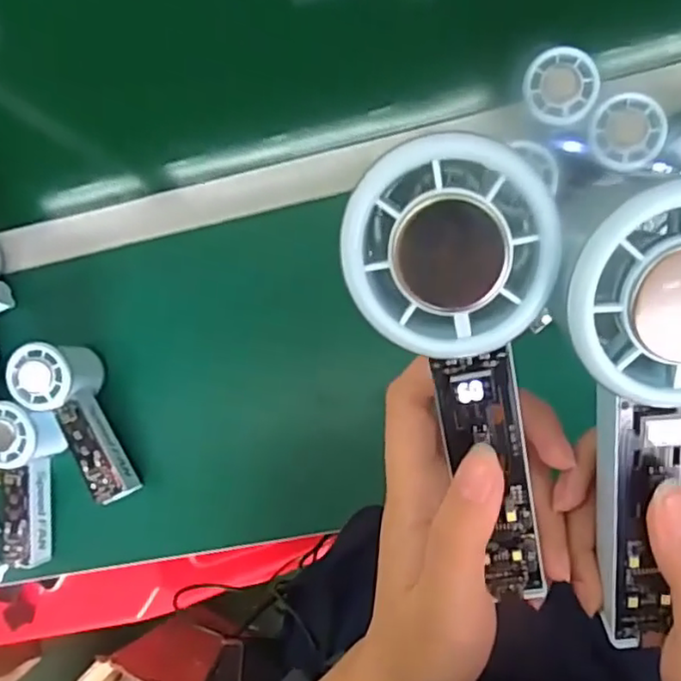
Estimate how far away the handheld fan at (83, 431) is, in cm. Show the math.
Edges: (24, 344), (140, 489)
Real size ≈ 16.6 cm
Size in the image = sqrt((140 - 24)^2 + (489 - 344)^2) = 186 px
Focal length ≈ 640 px
Depth = focal length * real size / size in the image = 640 * 16.6 / 186 = 57.1 cm
